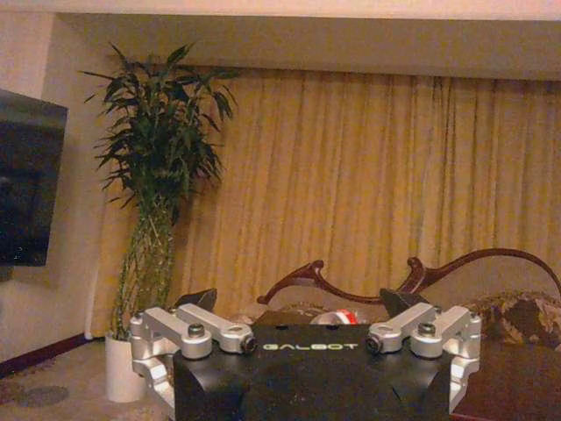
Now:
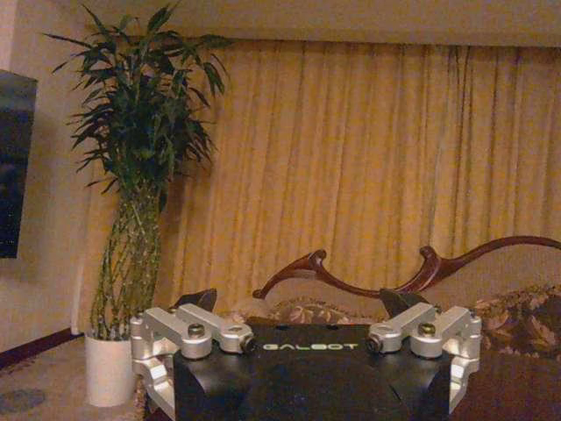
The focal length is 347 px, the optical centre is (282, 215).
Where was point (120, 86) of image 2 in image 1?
[140, 113]
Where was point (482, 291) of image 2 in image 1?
[462, 297]
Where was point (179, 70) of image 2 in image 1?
[192, 99]
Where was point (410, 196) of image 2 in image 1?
[400, 212]
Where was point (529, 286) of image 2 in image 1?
[501, 292]
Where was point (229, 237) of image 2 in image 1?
[234, 248]
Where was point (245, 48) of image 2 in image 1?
[250, 76]
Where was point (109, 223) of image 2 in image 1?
[126, 235]
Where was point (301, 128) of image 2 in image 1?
[301, 149]
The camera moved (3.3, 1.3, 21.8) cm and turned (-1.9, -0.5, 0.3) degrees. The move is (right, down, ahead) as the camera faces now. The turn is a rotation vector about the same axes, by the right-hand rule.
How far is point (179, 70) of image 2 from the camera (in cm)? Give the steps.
Same point in image 1: (192, 99)
Lens distortion: small
Corrected for the turn = (192, 99) rotated by (1.9, 0.5, -0.3) degrees = (194, 87)
Disparity in y = 87 − 70 = 17 px
Pixels from centre = 87 − 215 = -128 px
Depth = (focal length × move down − pixels from centre × move ahead) / disparity = (347 × 1.3 − (-128) × 21.8) / 17 = (451.1 − (-2790.4)) / 17 = 3241.5 / 17 = 190.7 cm
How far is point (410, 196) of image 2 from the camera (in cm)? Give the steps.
Same point in image 1: (400, 212)
Lens distortion: small
Corrected for the turn = (400, 212) rotated by (1.9, 0.5, -0.3) degrees = (403, 200)
Disparity in x = 403 − 410 = -7 px, too small to triangulate
Estimated depth ≈ 228.4 cm
